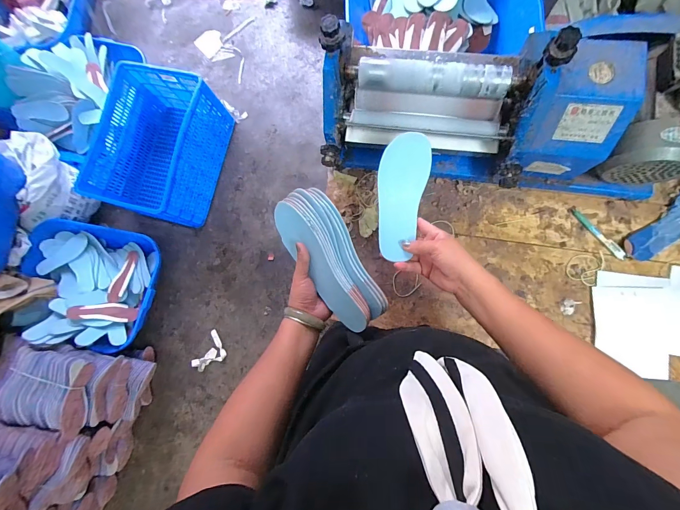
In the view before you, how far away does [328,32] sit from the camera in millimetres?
484

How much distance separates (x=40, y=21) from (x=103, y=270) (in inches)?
48.74

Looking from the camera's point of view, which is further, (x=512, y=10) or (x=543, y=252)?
(x=512, y=10)

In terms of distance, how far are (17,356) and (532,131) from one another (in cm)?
177.7

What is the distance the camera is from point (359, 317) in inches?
17.72

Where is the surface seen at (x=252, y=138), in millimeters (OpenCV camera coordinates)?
(-428, -568, 1525)

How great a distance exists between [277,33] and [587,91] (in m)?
1.580

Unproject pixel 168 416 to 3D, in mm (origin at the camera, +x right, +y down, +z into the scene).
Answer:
(-777, 732, 1415)

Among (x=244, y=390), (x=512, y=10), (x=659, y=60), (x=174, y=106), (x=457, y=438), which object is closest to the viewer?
(x=457, y=438)

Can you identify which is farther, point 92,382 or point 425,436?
point 92,382

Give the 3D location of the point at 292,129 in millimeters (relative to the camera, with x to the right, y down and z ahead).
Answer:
(-229, -609, 1511)

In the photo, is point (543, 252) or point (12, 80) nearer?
point (543, 252)

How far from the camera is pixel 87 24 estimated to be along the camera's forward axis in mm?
1588

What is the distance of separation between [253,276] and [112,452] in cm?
91.6

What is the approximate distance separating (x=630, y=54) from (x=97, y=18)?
225.0 centimetres

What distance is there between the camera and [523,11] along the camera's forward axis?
2.902ft

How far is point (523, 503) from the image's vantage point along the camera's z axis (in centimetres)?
14.8

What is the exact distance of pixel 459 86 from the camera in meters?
0.542

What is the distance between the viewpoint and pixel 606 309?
63.3cm

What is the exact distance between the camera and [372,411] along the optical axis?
0.196m

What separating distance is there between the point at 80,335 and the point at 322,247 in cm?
131.9

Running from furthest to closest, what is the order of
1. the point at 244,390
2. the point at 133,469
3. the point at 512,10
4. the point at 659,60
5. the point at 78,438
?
the point at 133,469, the point at 78,438, the point at 512,10, the point at 659,60, the point at 244,390

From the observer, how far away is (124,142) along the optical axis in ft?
4.682
